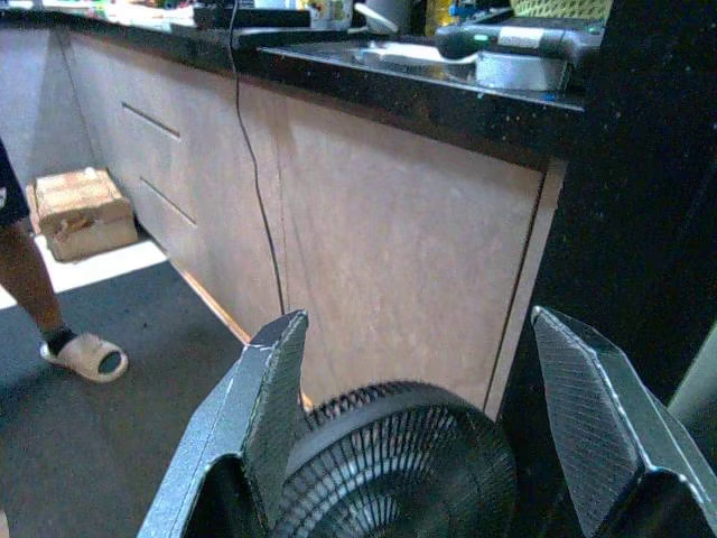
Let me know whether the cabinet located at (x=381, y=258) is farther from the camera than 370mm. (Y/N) Y.
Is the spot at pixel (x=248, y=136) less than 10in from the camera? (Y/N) N.
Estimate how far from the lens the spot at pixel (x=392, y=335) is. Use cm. About 73cm.
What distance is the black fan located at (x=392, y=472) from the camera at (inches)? About 15in.
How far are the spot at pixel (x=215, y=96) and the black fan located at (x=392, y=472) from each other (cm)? About 83cm.
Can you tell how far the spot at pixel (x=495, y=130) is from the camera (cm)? About 42cm.
